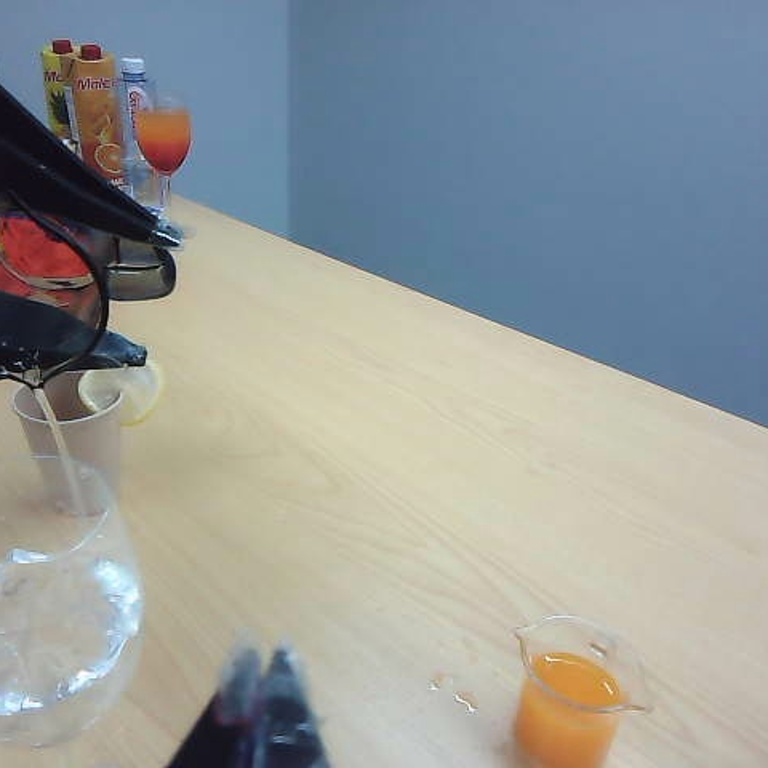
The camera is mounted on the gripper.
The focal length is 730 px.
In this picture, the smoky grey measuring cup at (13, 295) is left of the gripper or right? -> That's left.
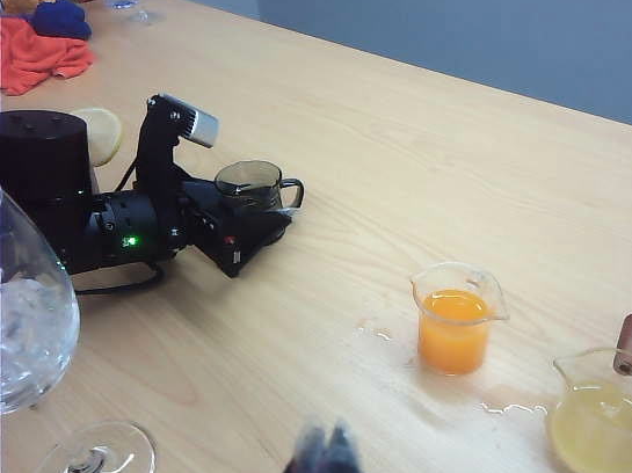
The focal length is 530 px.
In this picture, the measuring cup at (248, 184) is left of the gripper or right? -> That's left.
